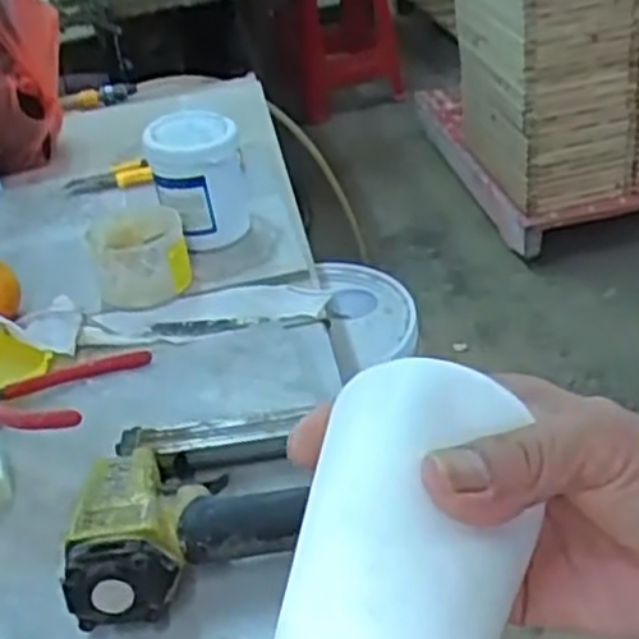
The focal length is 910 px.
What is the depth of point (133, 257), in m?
0.718
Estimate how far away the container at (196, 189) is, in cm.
79.4
